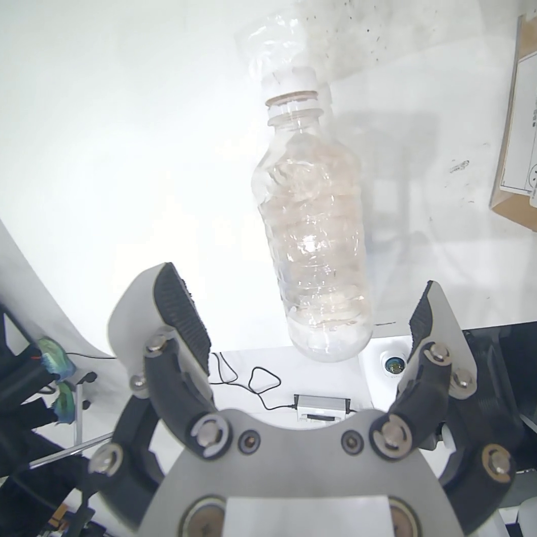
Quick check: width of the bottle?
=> Maybe 6.1cm.
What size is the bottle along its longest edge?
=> 17.4cm end to end.
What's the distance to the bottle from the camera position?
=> It's about 14.2cm away.
